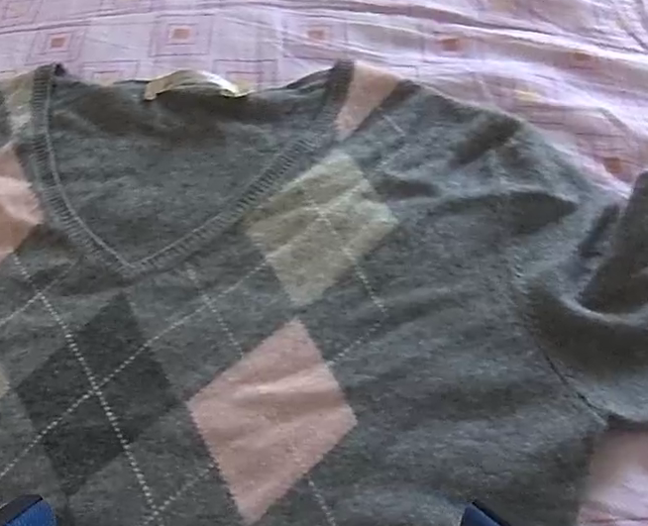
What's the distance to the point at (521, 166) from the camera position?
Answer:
About 36.7 cm
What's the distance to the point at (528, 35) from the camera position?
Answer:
About 44.0 cm
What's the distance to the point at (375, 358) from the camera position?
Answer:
About 31.6 cm
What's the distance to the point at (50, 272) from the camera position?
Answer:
About 34.0 cm
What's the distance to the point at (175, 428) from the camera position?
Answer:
About 29.8 cm
